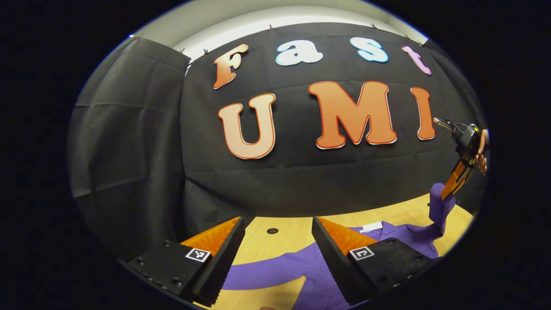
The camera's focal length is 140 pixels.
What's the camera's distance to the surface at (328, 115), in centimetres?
About 55.7 cm.
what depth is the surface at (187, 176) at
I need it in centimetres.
It's 86.0 cm away.
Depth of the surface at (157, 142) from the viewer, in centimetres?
64.4 cm from the camera.
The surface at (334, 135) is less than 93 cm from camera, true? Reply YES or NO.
YES
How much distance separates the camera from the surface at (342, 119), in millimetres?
The depth is 539 mm.
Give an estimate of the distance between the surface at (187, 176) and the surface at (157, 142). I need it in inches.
About 13.9 in.
